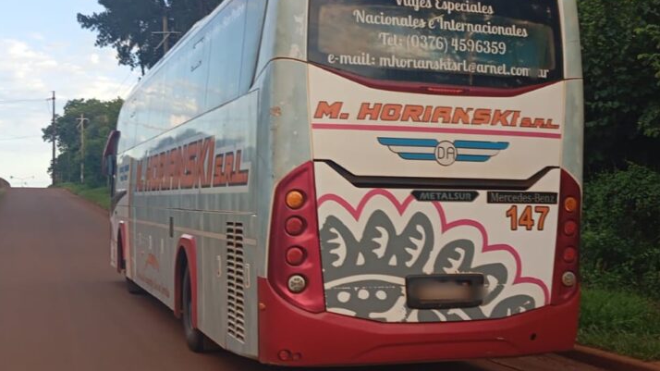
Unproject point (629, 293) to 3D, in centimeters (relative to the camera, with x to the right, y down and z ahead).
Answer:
(404, 146, 1237)

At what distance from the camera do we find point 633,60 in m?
15.0

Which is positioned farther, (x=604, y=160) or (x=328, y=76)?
(x=604, y=160)

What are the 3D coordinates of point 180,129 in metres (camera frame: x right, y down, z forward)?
(-1.74, -0.65, 11.05)

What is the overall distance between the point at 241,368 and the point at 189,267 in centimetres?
136

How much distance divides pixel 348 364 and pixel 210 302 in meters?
2.39

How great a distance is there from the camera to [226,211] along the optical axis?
27.3ft

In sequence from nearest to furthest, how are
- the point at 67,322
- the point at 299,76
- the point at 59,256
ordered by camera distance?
the point at 299,76
the point at 67,322
the point at 59,256

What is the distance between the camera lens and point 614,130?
1550cm

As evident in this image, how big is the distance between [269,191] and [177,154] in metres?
4.39

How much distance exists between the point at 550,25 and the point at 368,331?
2.94 meters

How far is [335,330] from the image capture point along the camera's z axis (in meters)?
6.92

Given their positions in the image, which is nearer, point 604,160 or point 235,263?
point 235,263

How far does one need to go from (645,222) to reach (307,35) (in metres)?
8.62

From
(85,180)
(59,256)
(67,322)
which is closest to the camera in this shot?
(67,322)

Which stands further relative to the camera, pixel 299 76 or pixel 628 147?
pixel 628 147

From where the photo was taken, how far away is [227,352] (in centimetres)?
1010

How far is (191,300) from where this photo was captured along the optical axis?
9900mm

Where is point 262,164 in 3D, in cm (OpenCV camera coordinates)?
(-50, -16, 710)

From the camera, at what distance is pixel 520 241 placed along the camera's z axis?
24.3 feet

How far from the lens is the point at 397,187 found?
7093 mm

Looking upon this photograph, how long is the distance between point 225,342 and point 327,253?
5.97 feet

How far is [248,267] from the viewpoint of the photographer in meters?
7.51
